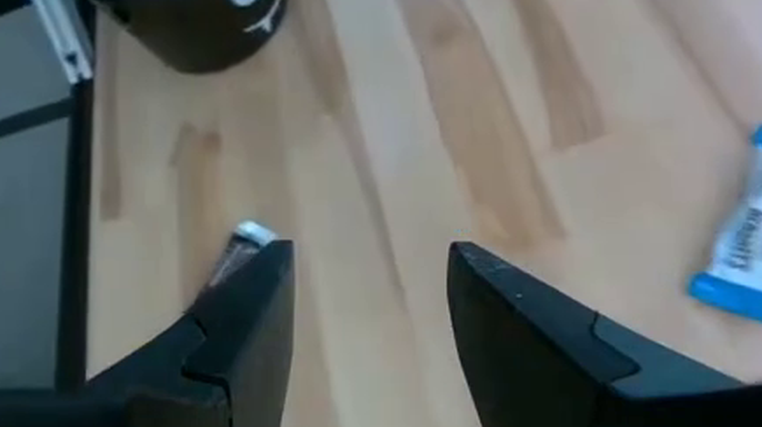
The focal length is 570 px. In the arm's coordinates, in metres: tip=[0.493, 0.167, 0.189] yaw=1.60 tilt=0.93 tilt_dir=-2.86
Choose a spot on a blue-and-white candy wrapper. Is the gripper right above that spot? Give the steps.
Blue-and-white candy wrapper: pixel (741, 286)
Going straight down, the gripper lands at: (482, 412)
Gap right in the image ≈ 0.118 m
Gap up in the image ≈ 0.045 m
Image right, in the arm's axes = (cos(yaw), sin(yaw)) = (cos(1.60), sin(1.60)) = (-0.029, 1.000)
Image up, in the arm's axes = (-sin(yaw), cos(yaw)) = (-1.000, -0.029)
Move = gap right * image right + gap up * image up = 0.118 * (-0.029, 1.000) + 0.045 * (-1.000, -0.029) = (-0.048, 0.117) m
New position = tip + move = (0.493, 0.167) + (-0.048, 0.117) = (0.445, 0.284) m
Length of the move = sqrt((-0.048)^2 + 0.117^2) = 0.126 m
Lined up (within 0.02 m)? 0.126 >= 0.02, so no
